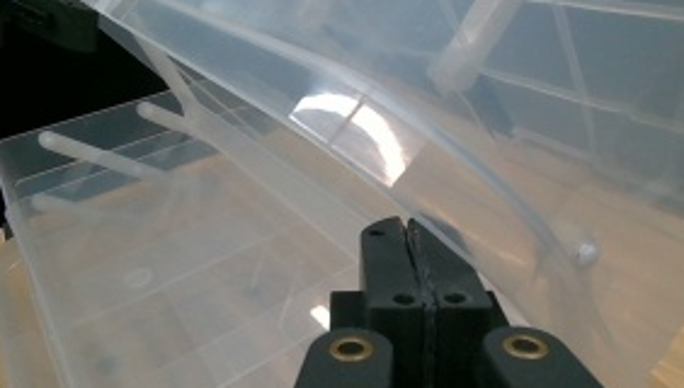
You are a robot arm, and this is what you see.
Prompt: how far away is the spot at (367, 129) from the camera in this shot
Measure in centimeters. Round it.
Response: 10 cm.

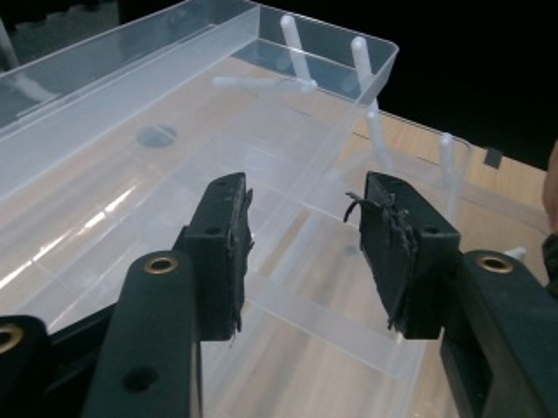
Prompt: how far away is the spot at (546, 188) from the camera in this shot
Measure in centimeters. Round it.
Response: 24 cm.

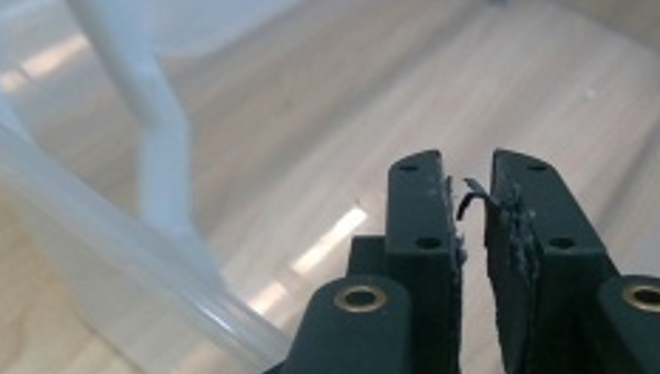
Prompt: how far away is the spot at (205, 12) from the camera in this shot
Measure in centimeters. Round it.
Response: 33 cm.

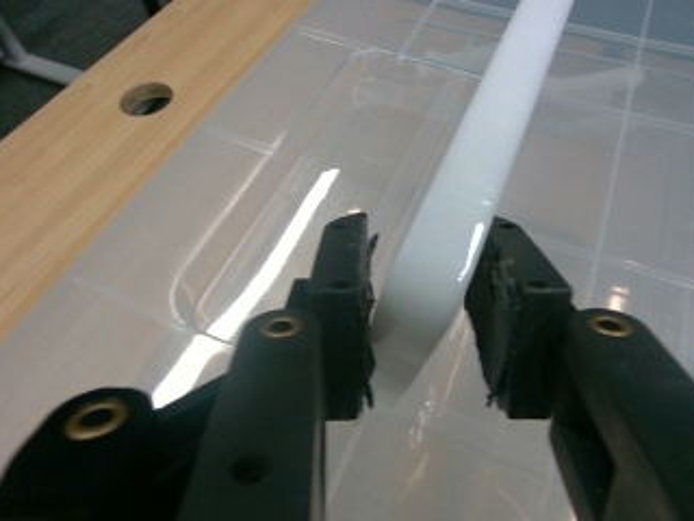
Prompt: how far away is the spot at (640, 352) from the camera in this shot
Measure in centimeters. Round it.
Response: 7 cm.

